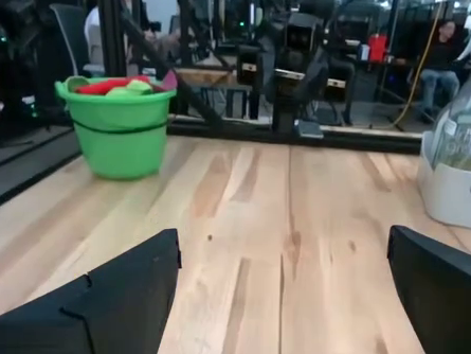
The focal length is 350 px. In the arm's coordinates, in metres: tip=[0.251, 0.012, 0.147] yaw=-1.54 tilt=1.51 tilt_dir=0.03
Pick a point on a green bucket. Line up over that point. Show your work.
Green bucket: pixel (118, 138)
Going straight down, the gripper lands: below the picture
Offset right in the picture ≈ -0.206 m
Offset up in the picture ≈ 0.378 m
Picture right, in the arm's axes = (cos(yaw), sin(yaw)) = (cos(-1.54), sin(-1.54)) = (0.031, -1.000)
Picture up, in the arm's axes = (-sin(yaw), cos(yaw)) = (1.000, 0.031)
Move = offset right × picture right + offset up × picture up = -0.206 × (0.031, -1.000) + 0.378 × (1.000, 0.031) = (0.372, 0.218) m
New position = tip + move = (0.251, 0.012) + (0.372, 0.218) = (0.623, 0.230) m
Distance to move = √(0.372² + 0.218²) = 0.431 m
Already lined up (within 0.02 m)? 0.431 ≥ 0.02, so no
